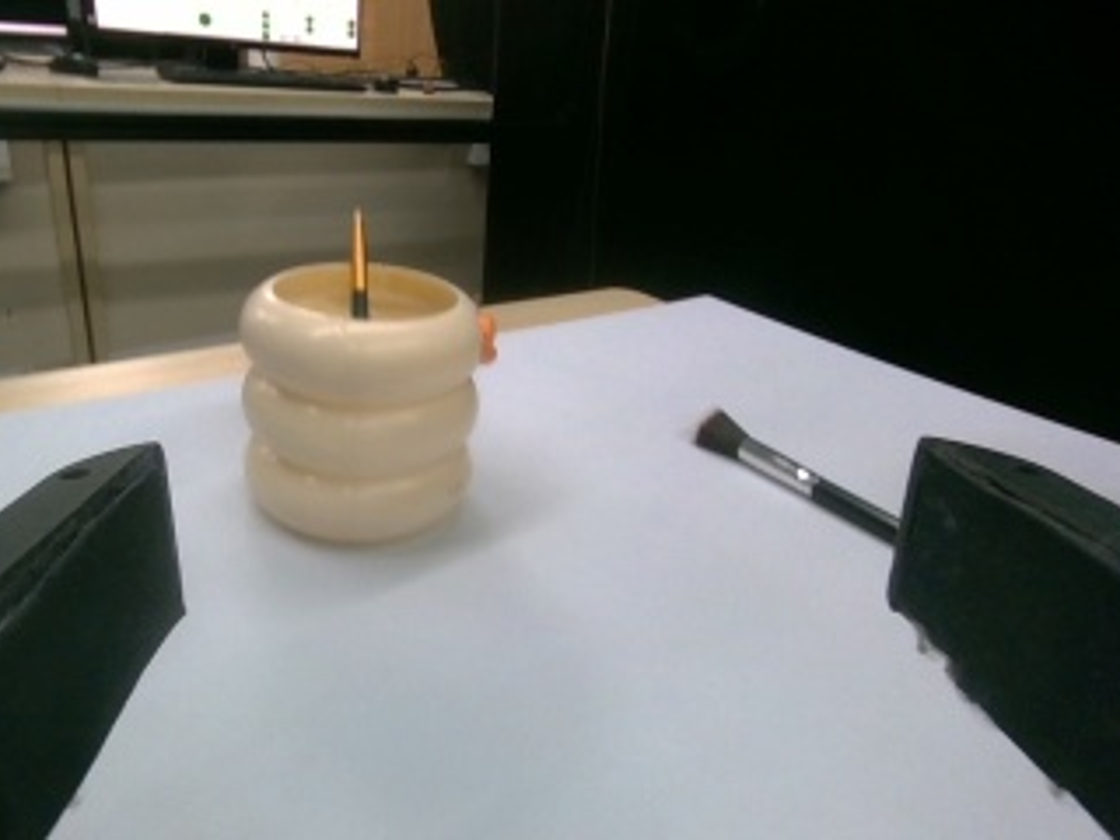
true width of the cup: 9.7 cm
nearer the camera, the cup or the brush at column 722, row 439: The cup
